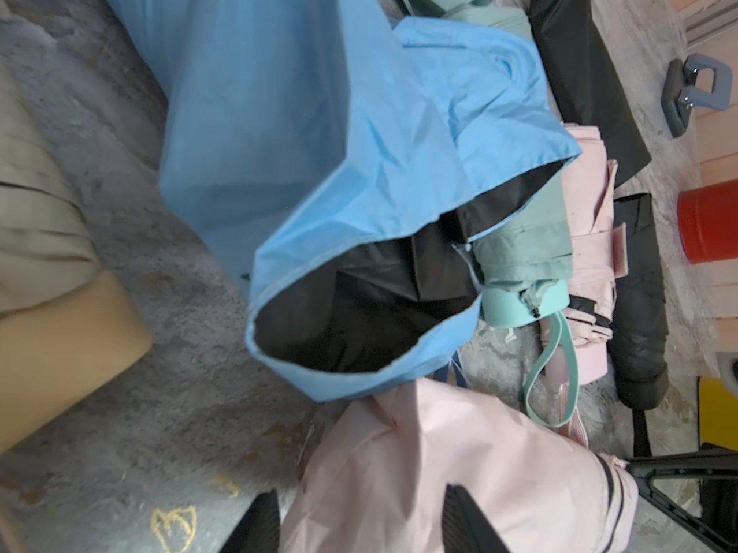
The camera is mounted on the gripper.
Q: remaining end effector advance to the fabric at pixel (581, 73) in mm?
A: about 269 mm
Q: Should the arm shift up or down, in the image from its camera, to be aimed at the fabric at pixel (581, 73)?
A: up
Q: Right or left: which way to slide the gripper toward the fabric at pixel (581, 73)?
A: right
